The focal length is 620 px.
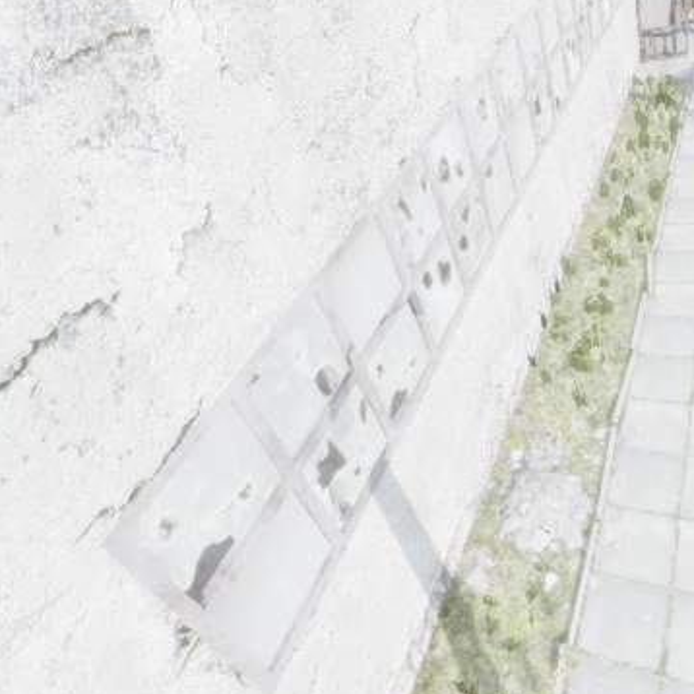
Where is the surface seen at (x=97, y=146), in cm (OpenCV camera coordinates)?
(-147, -124, 396)

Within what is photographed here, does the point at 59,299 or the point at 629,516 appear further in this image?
the point at 629,516

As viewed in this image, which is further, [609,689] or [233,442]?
[233,442]

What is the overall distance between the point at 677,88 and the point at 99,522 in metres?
18.9

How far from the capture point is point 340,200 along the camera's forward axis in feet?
19.6

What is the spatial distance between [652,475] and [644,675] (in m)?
2.65

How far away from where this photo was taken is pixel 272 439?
5.56m

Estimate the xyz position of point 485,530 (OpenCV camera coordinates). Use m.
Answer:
(2.07, 2.62, 9.10)

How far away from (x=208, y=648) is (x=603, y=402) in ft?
23.4

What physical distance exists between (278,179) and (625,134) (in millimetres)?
14041

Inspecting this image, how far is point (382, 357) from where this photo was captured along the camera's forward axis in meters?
12.6

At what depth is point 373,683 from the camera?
7233 mm

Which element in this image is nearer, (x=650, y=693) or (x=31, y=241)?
(x=31, y=241)

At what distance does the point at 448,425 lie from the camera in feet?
27.4

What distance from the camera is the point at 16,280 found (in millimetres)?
3692

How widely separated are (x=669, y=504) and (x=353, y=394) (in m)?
5.93

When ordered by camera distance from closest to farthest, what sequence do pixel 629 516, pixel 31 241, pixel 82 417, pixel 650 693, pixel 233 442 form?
1. pixel 31 241
2. pixel 82 417
3. pixel 650 693
4. pixel 629 516
5. pixel 233 442

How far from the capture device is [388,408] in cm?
1149

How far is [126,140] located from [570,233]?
1080cm

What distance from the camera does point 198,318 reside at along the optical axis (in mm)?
4730

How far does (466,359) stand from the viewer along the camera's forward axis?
8.67m

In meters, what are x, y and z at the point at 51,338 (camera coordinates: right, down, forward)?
(-1.64, -0.08, 3.89)

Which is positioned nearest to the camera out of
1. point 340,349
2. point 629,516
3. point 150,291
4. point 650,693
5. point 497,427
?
point 150,291
